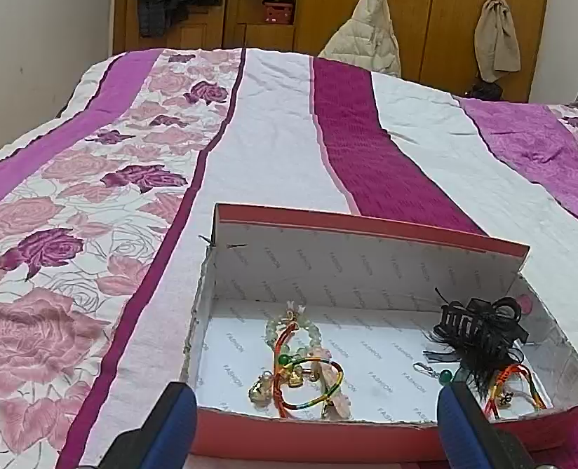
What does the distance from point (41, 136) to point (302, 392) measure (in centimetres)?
81.9

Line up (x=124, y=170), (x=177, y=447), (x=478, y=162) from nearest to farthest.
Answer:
(x=177, y=447), (x=124, y=170), (x=478, y=162)

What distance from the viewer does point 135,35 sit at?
9.330 feet

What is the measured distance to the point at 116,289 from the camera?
0.34 metres

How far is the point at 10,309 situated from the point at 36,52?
2.28 metres

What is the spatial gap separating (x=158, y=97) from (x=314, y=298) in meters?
0.84

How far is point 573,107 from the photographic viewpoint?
132.3 centimetres

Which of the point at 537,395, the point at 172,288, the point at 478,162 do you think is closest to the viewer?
the point at 537,395

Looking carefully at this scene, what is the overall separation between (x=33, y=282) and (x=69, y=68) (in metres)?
2.58

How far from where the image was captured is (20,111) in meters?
1.91

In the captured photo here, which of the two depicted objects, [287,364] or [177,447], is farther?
[287,364]

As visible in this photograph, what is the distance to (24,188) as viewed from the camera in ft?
1.75

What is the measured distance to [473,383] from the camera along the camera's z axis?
29.5 centimetres

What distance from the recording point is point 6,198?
0.50m

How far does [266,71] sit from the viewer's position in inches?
45.82

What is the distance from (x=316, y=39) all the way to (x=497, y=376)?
248.6 cm

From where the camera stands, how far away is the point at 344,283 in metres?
0.36

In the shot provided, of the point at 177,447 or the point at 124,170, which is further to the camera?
the point at 124,170

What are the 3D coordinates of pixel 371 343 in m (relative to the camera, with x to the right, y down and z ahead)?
(0.065, 0.085, 0.328)

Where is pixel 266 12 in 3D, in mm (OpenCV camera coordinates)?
(-166, -1482, 2596)

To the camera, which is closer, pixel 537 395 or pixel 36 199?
pixel 537 395

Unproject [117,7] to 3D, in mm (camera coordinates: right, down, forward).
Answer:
(-1289, -1731, 2736)

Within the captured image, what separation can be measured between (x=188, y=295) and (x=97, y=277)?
0.08 metres
